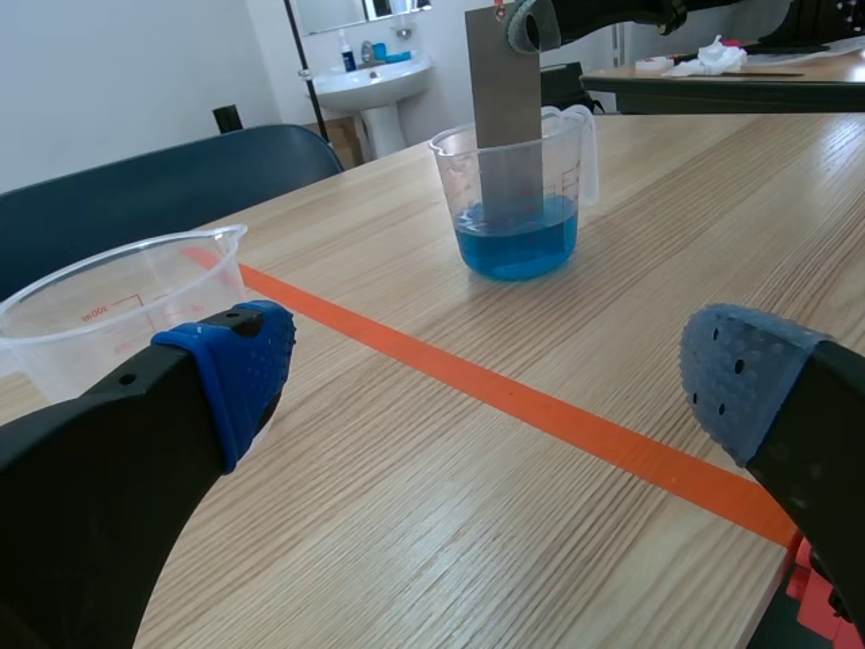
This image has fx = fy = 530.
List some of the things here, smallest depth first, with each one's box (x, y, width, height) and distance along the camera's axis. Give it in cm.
- orange tape strip: [242, 266, 554, 280], 17.1 cm
- clear plastic measuring cup: [0, 226, 247, 176], 22.6 cm
- clear plastic measuring cup: [430, 105, 169, 175], 30.4 cm
- dark blue chair: [0, 124, 342, 175], 57.6 cm
- white crumpled tissue: [664, 35, 83, 42], 86.5 cm
- white pedestal sink: [314, 51, 117, 107], 221.7 cm

